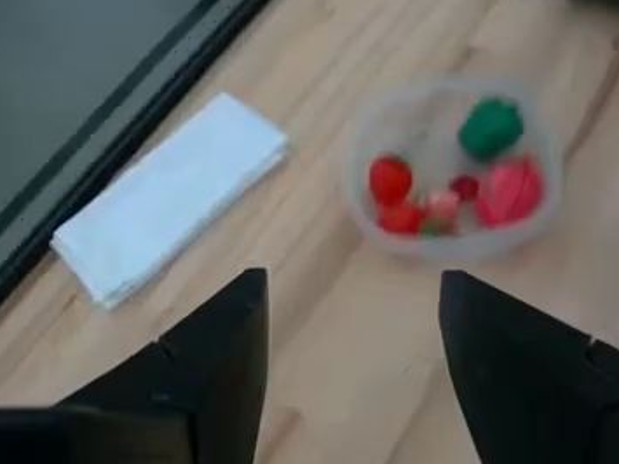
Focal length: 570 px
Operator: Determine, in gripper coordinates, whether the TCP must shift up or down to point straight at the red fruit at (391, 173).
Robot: down
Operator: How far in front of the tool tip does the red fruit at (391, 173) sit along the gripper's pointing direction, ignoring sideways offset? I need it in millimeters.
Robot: 363
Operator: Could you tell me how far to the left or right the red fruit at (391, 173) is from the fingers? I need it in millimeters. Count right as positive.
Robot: 63
